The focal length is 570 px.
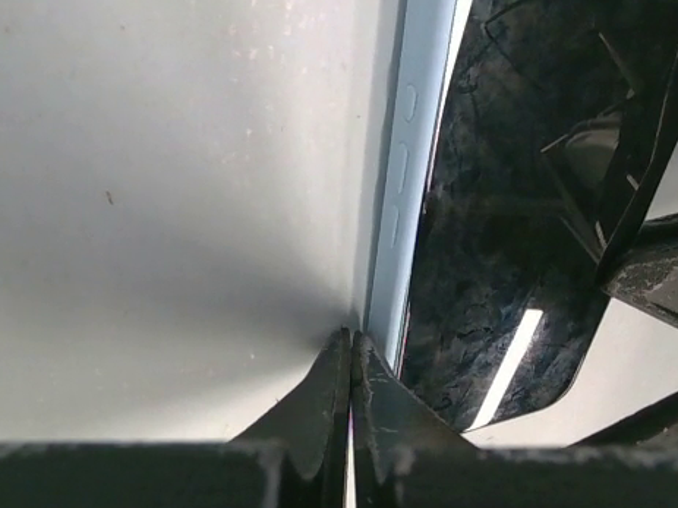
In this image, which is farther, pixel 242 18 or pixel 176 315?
pixel 176 315

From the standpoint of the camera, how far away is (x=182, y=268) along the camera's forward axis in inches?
4.43

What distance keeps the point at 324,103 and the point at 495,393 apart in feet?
0.370

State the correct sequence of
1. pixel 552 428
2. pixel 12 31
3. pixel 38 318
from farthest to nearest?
pixel 552 428, pixel 38 318, pixel 12 31

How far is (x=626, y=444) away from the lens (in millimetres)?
352

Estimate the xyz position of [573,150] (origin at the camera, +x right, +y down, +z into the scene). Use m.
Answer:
(0.055, -0.024, 0.134)

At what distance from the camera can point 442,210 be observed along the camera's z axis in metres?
0.126

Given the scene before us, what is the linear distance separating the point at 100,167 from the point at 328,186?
4.5 centimetres

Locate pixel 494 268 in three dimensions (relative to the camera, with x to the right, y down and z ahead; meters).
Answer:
(0.039, 0.004, 0.144)

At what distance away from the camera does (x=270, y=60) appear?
0.324 feet

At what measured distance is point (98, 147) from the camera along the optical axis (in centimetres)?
9.2

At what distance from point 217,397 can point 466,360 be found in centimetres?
7.0

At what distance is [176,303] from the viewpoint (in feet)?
0.382

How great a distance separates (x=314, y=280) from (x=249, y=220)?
0.083ft

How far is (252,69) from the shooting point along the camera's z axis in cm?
9.8

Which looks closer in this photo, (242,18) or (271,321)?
(242,18)

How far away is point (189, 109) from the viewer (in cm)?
9.6

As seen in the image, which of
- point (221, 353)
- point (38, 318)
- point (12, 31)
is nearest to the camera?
point (12, 31)

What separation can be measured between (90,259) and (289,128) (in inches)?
1.68

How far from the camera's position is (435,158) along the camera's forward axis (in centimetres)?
11.8

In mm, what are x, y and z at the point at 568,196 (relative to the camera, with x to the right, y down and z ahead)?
(57, -14, 141)
